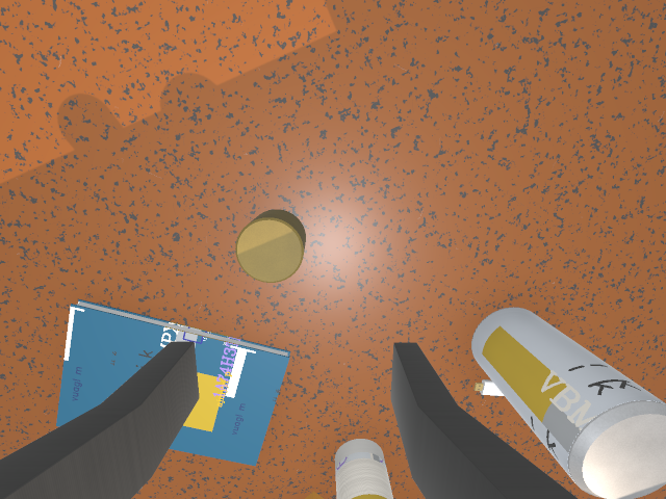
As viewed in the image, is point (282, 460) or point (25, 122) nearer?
point (25, 122)

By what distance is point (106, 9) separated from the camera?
209 mm

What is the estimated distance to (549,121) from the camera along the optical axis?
239 millimetres

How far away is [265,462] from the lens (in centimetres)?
31.0

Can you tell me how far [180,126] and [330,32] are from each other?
0.125 metres

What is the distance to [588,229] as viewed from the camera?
0.263 metres

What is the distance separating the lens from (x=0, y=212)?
0.782 ft

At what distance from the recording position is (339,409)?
0.298 metres

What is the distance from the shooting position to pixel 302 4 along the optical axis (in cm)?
21.3

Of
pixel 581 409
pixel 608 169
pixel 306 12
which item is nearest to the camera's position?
pixel 581 409

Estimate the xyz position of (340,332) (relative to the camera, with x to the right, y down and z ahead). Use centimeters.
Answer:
(0.7, 7.3, 27.7)

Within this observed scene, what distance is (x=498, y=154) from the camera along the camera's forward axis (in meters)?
0.244

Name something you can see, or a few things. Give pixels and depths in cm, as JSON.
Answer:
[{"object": "book", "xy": [223, 371], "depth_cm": 27.1}, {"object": "can", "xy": [575, 404], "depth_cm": 17.7}, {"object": "plug", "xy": [487, 388], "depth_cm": 29.2}, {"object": "cylinder", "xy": [272, 246], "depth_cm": 21.0}]

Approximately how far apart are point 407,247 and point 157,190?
20.1 centimetres

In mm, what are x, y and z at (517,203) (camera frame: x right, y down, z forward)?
(149, -37, 254)

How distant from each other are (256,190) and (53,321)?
20.5cm

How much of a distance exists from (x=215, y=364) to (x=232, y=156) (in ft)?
0.568

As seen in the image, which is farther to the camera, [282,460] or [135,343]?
[282,460]
